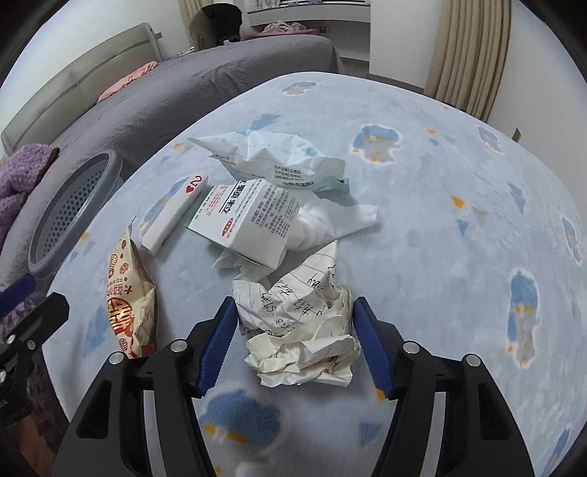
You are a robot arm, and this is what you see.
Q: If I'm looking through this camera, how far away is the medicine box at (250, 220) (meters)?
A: ~0.104 metres.
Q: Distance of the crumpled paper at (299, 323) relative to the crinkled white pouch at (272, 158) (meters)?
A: ~0.097 metres.
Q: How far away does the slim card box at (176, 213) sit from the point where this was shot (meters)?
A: ~0.170 metres.
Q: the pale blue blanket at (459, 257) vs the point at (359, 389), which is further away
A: The pale blue blanket at (459, 257).
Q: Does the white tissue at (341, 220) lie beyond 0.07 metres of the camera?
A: Yep.
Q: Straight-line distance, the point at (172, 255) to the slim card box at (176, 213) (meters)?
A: ~0.036 metres.
